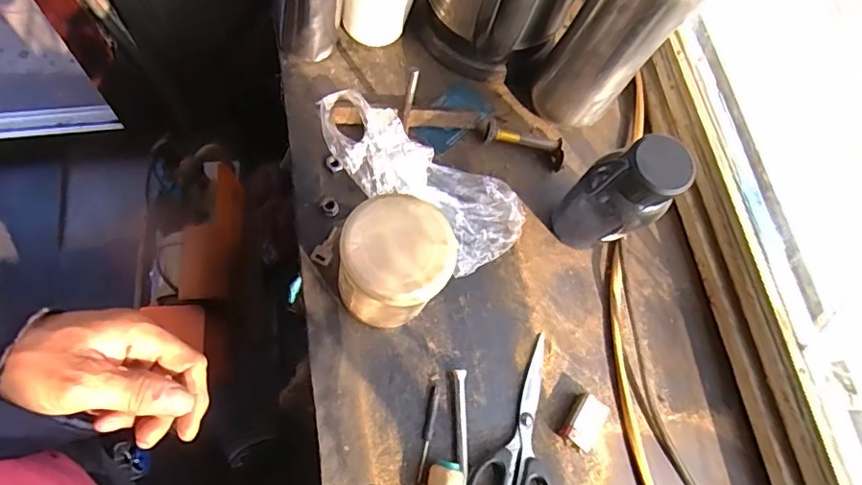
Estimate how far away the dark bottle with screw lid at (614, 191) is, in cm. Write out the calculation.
Endpoints: (551, 229), (692, 157)
Physical span ≈ 14.0 cm
Span in the image = sqrt((692 - 551)^2 + (229 - 157)^2) = 158 px
Focal length ≈ 540 px
Distance = focal length * physical span / span in the image = 540 * 14.0 / 158 = 47.8 cm
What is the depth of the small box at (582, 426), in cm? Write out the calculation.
Endpoints: (596, 396), (571, 447)
Physical span ≈ 5.0 cm
Span in the image = sqrt((596 - 571)^2 + (447 - 396)^2) = 57 px
Distance = focal length * physical span / span in the image = 540 * 5.0 / 57 = 47.4 cm
